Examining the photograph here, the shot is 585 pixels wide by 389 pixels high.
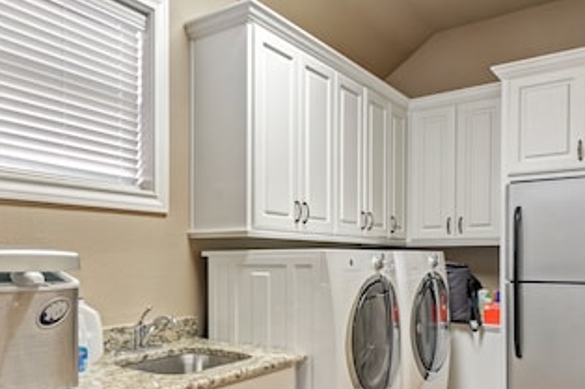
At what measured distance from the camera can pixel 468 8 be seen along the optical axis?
407 cm

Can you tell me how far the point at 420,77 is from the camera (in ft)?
14.6

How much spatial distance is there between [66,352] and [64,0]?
1.40 m

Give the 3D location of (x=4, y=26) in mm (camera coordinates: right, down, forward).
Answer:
(-1019, -592, 1904)

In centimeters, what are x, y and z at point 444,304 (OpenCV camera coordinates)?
(81, 62, 321)

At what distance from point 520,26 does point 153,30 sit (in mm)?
2686

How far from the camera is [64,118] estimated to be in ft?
6.87

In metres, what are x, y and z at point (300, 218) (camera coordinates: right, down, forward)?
(0.03, 0.13, 2.78)

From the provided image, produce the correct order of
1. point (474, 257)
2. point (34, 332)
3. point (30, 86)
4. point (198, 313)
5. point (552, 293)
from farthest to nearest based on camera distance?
point (474, 257) > point (552, 293) > point (198, 313) > point (30, 86) > point (34, 332)

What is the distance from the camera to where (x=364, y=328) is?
245 cm

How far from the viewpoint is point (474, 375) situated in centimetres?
339

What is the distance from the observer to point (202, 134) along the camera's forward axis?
8.61ft

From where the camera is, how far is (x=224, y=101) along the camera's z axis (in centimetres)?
256

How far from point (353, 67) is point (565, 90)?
111 centimetres

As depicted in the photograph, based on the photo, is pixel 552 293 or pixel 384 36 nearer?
pixel 552 293

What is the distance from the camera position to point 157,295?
2.39 metres

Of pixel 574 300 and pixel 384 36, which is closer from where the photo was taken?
pixel 574 300

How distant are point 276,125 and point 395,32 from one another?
6.10 ft

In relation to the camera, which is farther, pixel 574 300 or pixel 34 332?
pixel 574 300

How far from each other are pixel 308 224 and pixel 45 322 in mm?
1640

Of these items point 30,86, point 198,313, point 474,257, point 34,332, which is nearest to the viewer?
point 34,332

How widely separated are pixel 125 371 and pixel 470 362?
2.30 m

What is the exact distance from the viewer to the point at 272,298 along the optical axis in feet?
7.82
